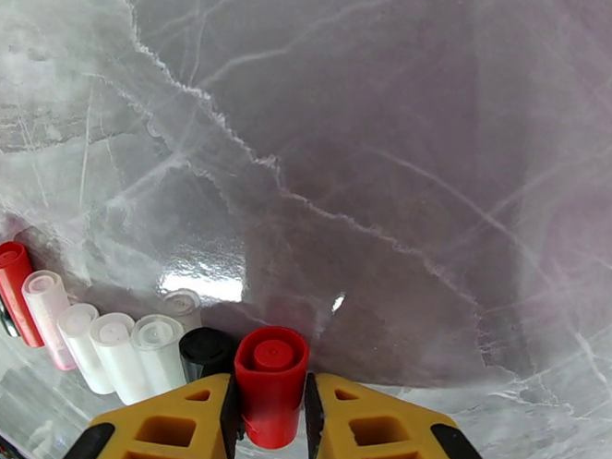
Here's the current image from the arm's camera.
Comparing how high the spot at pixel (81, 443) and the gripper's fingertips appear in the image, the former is lower.
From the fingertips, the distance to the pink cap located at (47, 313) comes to 7.8 centimetres.
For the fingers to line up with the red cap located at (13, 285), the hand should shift 8.9 centimetres to the left.
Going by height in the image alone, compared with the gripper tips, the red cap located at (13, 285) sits higher.
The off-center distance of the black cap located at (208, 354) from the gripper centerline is 1.8 centimetres to the left.
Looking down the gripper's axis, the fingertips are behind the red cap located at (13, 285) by 2.4 centimetres.
